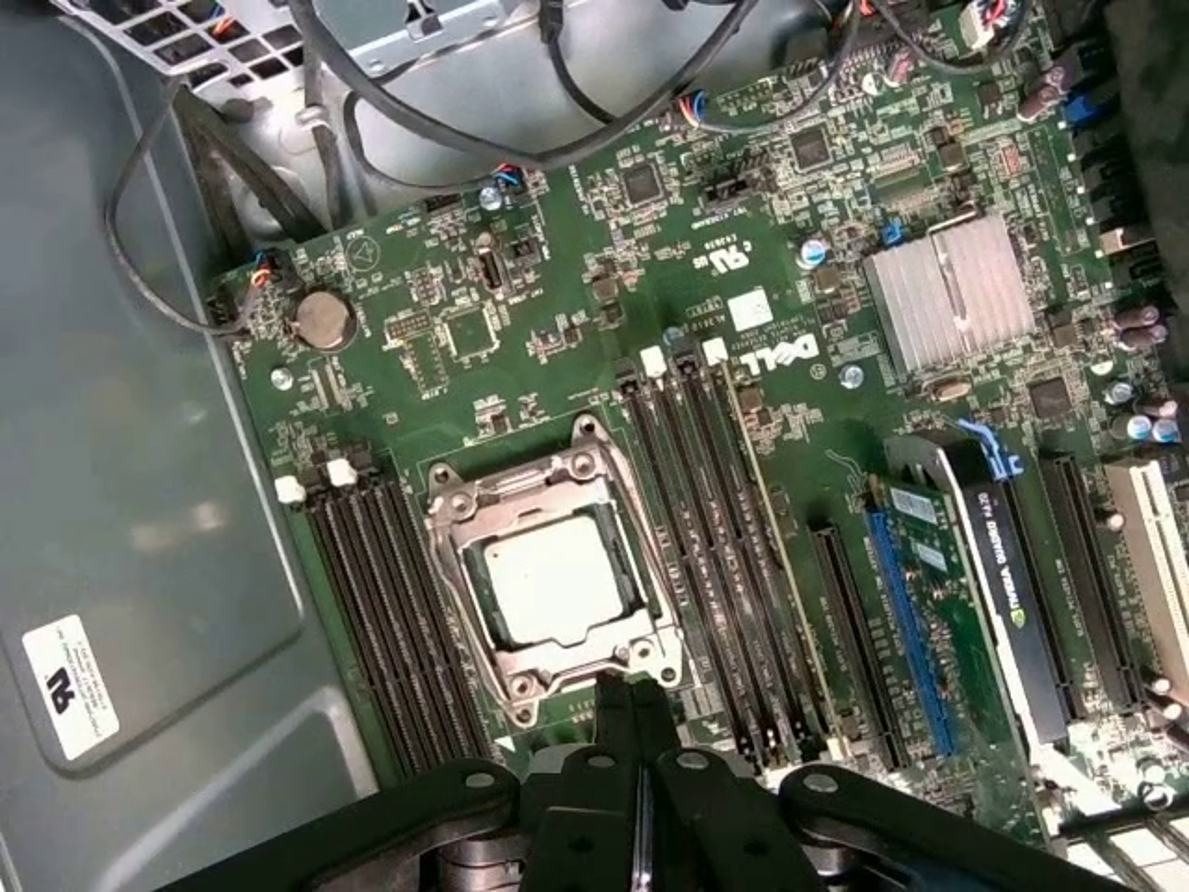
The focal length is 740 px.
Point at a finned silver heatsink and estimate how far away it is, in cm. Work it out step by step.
Location: (948, 288)
Opposite edges: (881, 316), (1020, 273)
Span in the image = sqrt((1020 - 881)^2 + (316 - 273)^2) = 145 px
Actual span: about 4.6 cm
Depth = focal length * actual span / span in the image = 740 * 4.6 / 145 = 23.5 cm
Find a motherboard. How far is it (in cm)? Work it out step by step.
Location: (770, 426)
Opposite edges: (333, 649), (1162, 375)
Span in the image = sqrt((1162 - 333)^2 + (649 - 375)^2) = 873 px
Actual span: about 31.6 cm
Depth = focal length * actual span / span in the image = 740 * 31.6 / 873 = 26.8 cm
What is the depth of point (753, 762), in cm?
26.4
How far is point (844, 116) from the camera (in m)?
0.255
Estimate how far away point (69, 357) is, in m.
0.203
